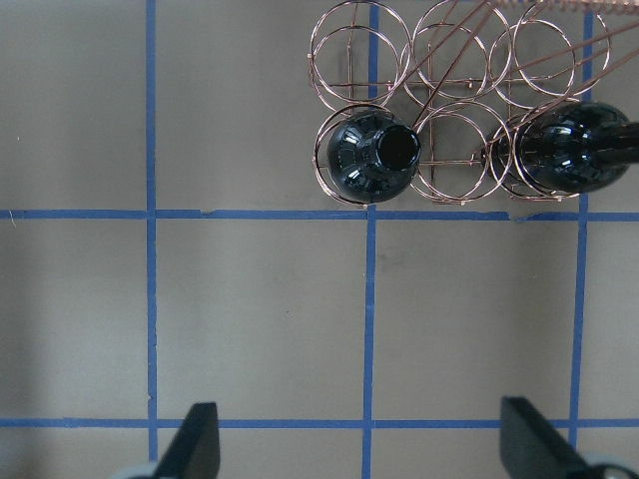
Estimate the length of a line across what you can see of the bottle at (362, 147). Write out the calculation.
Actual span ~ 7.1 cm
Opposite edges: (339, 124), (403, 188)
Span in the image = sqrt((403 - 339)**2 + (188 - 124)**2) = 91 px
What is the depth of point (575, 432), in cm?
53.0
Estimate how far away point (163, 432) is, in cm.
52.6
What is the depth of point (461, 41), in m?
0.501
